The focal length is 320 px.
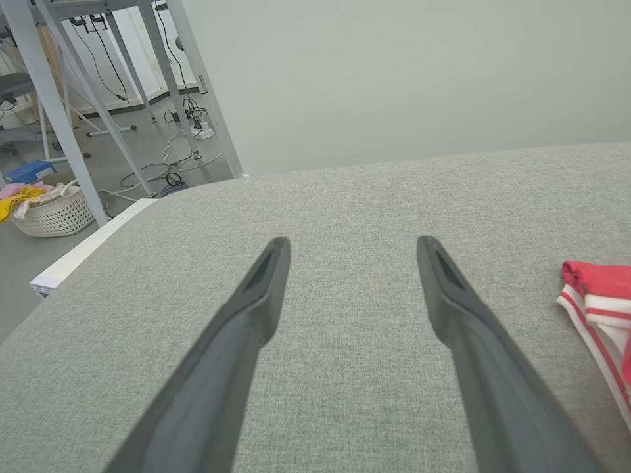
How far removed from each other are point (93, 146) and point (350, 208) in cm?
254.3

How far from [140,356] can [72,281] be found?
182 mm

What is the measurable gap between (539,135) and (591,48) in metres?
0.151

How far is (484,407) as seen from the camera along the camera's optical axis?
0.063 metres

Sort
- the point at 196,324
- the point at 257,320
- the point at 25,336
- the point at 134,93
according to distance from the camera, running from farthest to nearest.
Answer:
the point at 134,93 > the point at 25,336 > the point at 196,324 > the point at 257,320

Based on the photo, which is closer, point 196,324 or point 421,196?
point 196,324

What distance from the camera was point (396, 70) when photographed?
0.533 metres

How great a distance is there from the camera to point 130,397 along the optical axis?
214 millimetres

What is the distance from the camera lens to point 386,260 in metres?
0.247

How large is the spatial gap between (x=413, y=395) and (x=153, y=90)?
316.8 cm

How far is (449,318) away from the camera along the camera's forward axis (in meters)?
0.083

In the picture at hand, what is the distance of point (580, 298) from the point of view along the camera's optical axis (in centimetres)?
18.1

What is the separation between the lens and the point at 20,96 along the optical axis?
209.3cm

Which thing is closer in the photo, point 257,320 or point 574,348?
point 257,320

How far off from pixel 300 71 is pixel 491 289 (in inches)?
20.28

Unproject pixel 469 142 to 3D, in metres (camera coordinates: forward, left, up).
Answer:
(0.585, -0.295, 0.181)

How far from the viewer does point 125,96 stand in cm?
253.8

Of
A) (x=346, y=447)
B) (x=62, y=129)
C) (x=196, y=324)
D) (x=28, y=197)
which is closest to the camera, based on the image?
(x=346, y=447)

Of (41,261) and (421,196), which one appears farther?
(41,261)

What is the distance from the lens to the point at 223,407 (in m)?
0.062

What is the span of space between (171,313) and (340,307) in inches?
5.43

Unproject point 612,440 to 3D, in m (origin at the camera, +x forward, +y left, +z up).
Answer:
(0.132, -0.135, -0.094)

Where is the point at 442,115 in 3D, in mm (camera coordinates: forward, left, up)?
(565, -233, 223)
